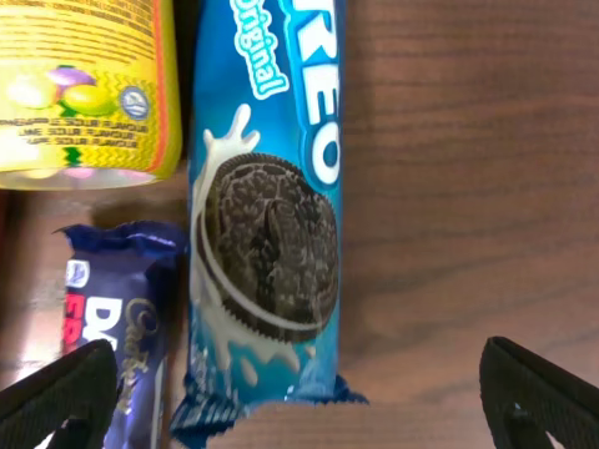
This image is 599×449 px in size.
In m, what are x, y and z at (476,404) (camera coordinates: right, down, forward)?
(0.065, 0.067, 0.150)

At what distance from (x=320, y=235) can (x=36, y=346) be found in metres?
0.103

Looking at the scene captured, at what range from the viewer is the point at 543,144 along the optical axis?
15.5 centimetres

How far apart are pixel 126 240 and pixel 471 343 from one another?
12.5cm

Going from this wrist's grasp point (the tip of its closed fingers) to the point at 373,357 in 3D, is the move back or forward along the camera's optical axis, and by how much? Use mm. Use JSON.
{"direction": "forward", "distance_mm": 51}

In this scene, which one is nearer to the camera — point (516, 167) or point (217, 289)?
point (217, 289)

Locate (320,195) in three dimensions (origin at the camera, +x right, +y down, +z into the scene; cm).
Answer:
(0.5, -0.8, 10.7)

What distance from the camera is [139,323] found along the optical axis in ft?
0.390

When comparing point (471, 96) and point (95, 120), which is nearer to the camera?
point (95, 120)

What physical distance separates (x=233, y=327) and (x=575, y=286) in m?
0.134

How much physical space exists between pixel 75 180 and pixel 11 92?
3.1 centimetres

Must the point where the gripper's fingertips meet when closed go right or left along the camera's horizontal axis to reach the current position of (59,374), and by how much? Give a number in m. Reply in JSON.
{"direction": "left", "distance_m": 0.043}

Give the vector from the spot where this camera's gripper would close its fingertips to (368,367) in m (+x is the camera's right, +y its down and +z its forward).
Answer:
(0.027, 0.017, 0.050)

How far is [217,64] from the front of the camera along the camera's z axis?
0.352 feet

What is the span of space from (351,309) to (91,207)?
9.6 centimetres

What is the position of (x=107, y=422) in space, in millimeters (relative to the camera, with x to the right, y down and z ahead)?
(-44, 45, 91)

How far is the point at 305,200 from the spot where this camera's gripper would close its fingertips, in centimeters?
4.2

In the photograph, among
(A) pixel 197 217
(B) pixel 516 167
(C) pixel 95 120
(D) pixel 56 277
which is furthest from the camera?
(B) pixel 516 167

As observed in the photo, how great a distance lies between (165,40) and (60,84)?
3.2 cm

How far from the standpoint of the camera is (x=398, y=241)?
147 millimetres

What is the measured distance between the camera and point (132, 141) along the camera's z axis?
0.301ft

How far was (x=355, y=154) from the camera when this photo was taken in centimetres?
14.5

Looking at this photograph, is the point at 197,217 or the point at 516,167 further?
the point at 516,167

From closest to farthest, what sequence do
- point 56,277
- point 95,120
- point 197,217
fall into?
point 95,120
point 197,217
point 56,277

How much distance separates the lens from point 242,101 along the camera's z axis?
0.343 ft

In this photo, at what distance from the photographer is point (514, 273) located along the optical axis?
0.501ft

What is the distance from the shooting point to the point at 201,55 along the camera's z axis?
0.364 feet
